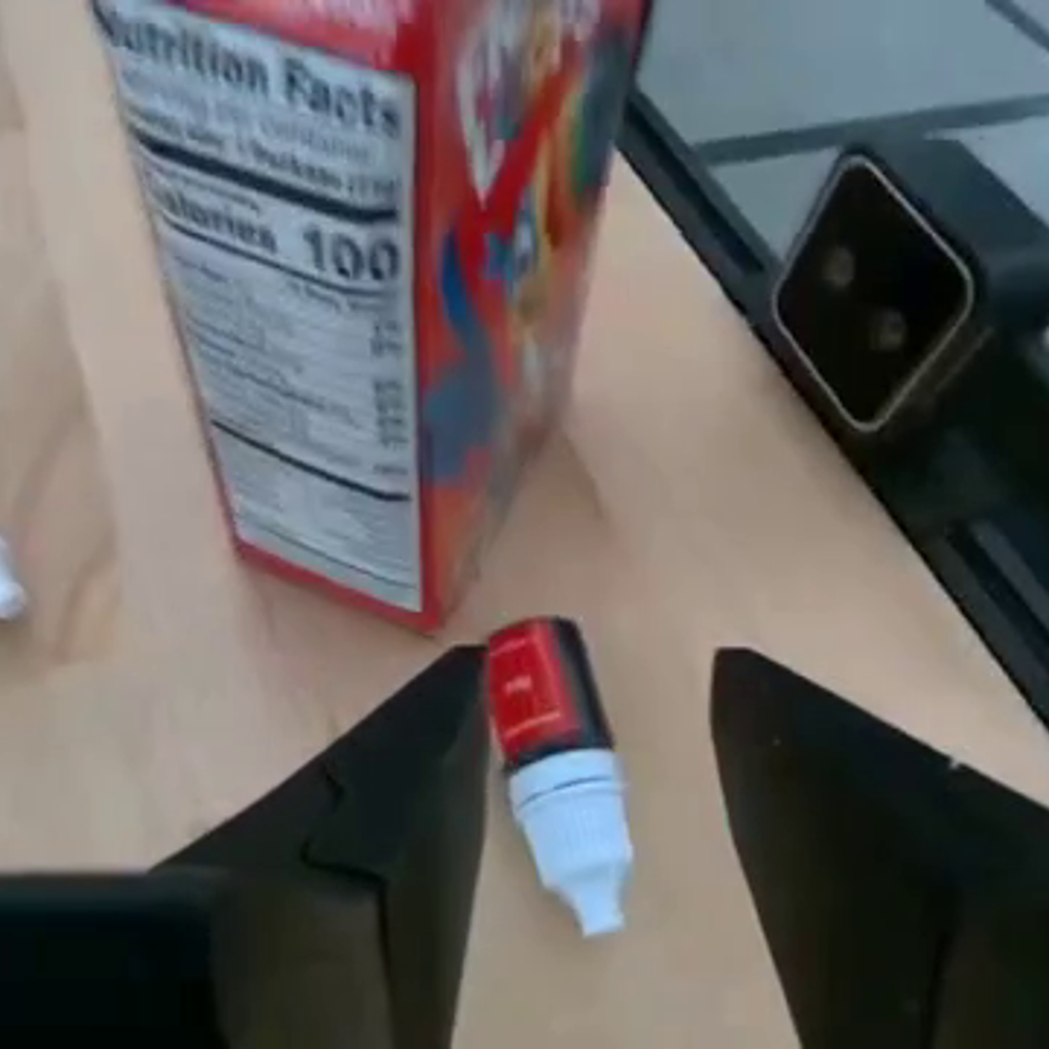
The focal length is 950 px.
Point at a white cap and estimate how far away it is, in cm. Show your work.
Position in the image: (566, 788)
Endpoints: (561, 756), (590, 934)
Apparent span = √((590 - 561)² + (934 - 756)²) = 180 px
Physical span ≈ 2.6 cm
Depth = focal length · physical span / apparent span = 950 · 2.6 / 180 = 13.7 cm
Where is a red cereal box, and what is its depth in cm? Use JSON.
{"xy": [374, 135], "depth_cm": 8.9}
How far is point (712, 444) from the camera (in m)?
0.208
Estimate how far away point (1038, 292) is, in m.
0.167
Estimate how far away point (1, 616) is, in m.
0.160
